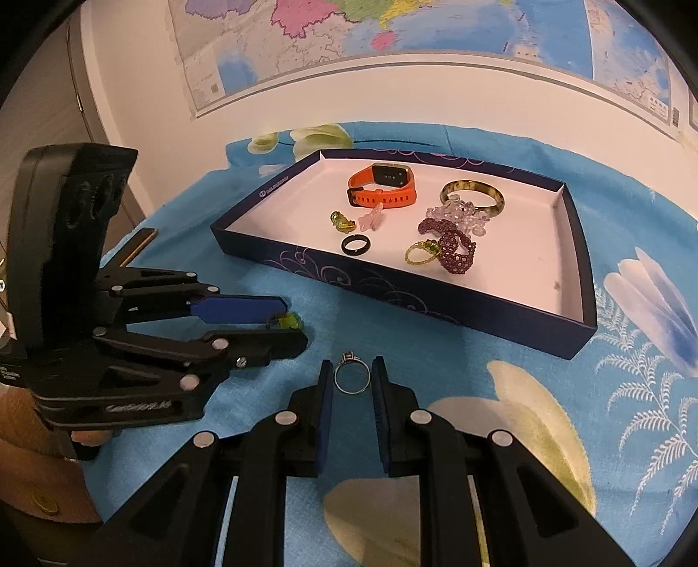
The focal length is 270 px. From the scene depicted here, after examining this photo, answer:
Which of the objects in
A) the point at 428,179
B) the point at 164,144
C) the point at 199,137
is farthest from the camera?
the point at 164,144

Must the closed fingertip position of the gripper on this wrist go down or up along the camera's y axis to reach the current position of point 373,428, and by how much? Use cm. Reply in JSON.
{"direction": "down", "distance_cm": 2.4}

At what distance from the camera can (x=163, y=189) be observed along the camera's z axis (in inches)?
32.35

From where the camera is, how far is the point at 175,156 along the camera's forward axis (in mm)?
630

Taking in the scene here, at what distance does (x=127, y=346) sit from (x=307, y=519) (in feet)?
0.358

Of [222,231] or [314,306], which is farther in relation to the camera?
[222,231]

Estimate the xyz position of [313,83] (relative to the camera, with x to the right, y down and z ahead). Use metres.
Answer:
(-0.059, -0.352, 0.322)

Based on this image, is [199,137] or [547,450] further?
[199,137]

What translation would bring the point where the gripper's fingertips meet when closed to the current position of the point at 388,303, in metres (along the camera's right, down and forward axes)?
(0.022, -0.035, 0.036)

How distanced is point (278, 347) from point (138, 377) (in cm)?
7.4

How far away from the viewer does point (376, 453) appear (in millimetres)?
109

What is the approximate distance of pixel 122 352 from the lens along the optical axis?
8.1cm

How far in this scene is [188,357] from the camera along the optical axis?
9.3 centimetres

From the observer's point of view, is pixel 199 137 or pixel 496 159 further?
pixel 199 137

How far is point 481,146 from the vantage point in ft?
0.881

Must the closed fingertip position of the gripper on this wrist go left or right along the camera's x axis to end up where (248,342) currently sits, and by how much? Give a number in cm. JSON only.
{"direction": "left", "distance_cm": 5.0}

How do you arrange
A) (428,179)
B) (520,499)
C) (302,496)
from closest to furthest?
1. (520,499)
2. (302,496)
3. (428,179)

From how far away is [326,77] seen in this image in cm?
30.7

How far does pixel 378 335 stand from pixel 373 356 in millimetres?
14

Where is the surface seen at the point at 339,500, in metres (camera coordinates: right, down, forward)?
(-0.005, 0.089, 0.096)

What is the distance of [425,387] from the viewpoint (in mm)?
126

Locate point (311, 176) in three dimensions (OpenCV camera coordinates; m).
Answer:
(-0.050, -0.159, 0.311)

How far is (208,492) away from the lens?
0.050 meters

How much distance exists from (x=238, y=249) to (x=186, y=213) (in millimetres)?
216

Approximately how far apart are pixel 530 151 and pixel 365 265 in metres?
0.290

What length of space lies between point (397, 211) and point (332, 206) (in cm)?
6.8

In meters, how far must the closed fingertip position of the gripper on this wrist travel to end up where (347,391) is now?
0.010
